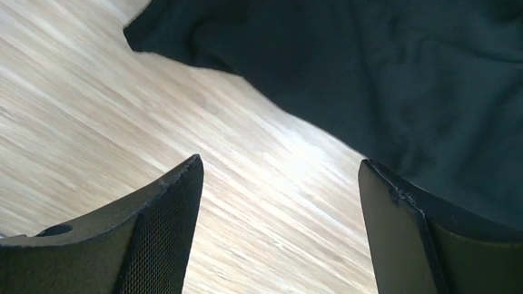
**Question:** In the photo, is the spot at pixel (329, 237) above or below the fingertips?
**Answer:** below

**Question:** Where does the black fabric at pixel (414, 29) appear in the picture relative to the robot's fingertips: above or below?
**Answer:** above

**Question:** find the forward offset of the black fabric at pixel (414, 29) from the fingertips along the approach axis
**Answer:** 9.2 centimetres

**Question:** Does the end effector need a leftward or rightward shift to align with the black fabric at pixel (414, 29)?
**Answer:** right

